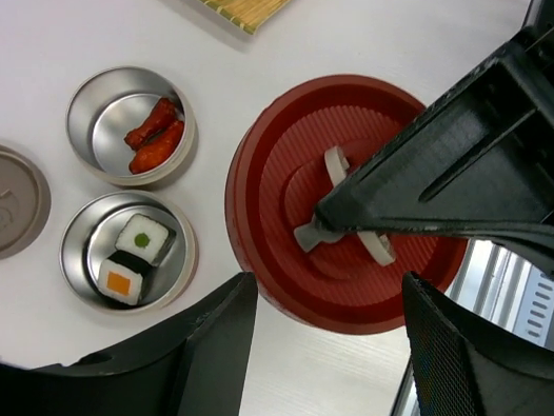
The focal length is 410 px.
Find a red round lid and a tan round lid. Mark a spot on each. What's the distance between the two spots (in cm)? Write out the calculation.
Red round lid: pixel (331, 286), depth ≈ 18.0 cm
Tan round lid: pixel (15, 189), depth ≈ 40.1 cm
Gap across the image ≈ 31.4 cm
Depth gap = 40.1 − 18.0 = 22.1 cm
Total distance = √(gap across the image² + depth gap²) = √(31.4² + 22.1²) = 38.4 cm
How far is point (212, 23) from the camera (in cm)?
45.9
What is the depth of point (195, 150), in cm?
43.2
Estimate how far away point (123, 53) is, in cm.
44.2
